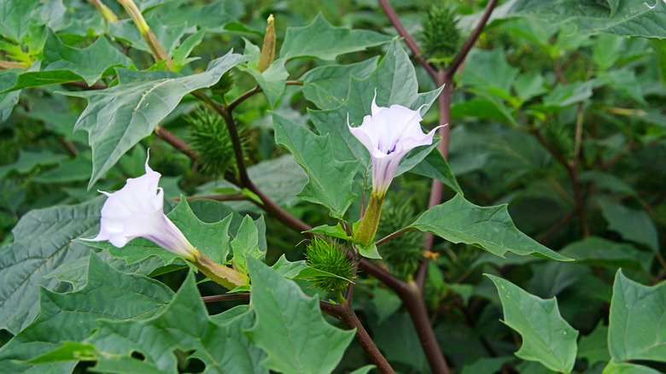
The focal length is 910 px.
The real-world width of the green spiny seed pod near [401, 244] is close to 1 inch.
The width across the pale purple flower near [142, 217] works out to 2 inches.
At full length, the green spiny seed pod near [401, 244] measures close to 2 inches.
